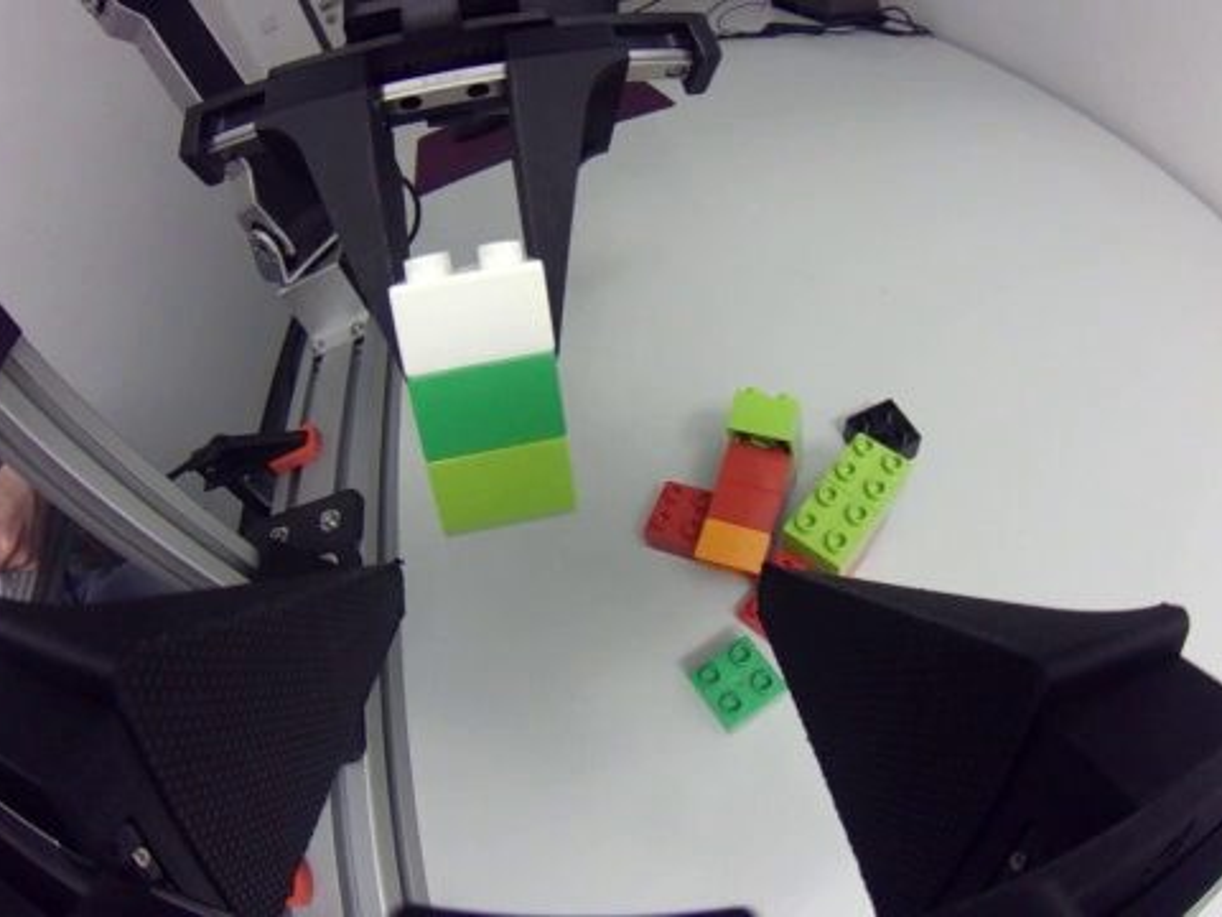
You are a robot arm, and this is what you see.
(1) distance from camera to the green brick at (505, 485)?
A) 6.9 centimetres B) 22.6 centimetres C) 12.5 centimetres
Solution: C
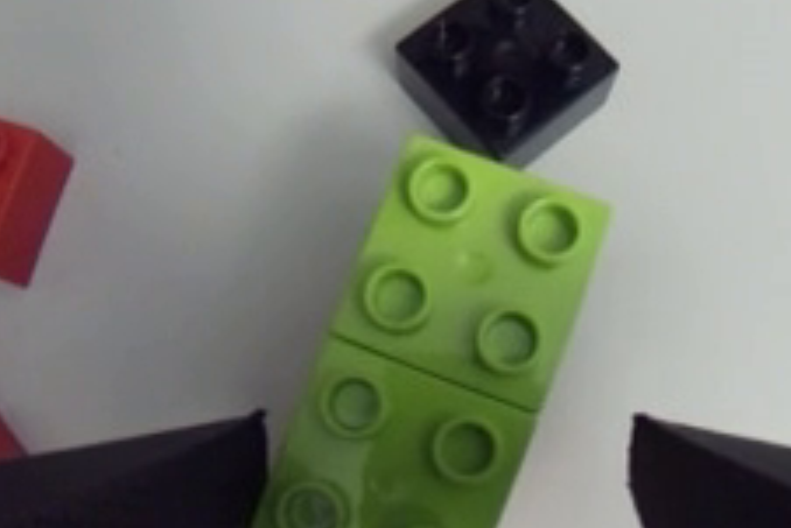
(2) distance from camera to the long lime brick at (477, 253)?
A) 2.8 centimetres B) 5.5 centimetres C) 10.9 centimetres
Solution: C
